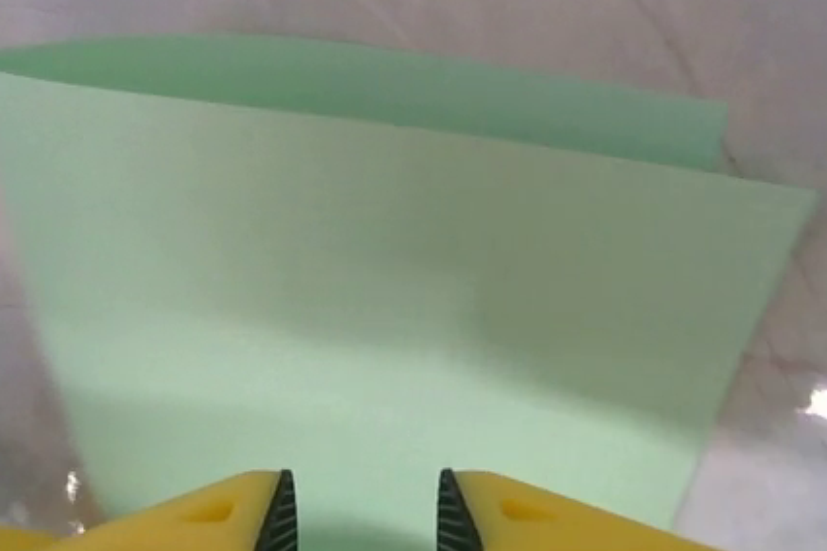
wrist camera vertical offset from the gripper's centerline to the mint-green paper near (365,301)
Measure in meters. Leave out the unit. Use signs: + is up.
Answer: 0.012
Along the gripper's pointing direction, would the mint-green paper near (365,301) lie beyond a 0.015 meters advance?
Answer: Yes
